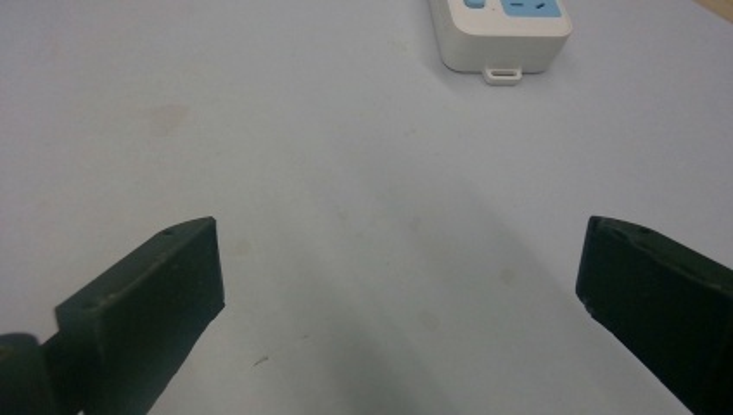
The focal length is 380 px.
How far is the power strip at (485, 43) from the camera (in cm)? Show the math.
True size ≈ 7.1 cm
Endpoints: (438, 43), (564, 43)
Size in pixels = 564 − 438 = 126 px
Distance = focal length × true size / size in pixels = 380 × 7.1 / 126 = 21.4 cm
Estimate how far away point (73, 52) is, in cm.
22.1
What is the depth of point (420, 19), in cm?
25.2
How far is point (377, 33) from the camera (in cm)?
24.3
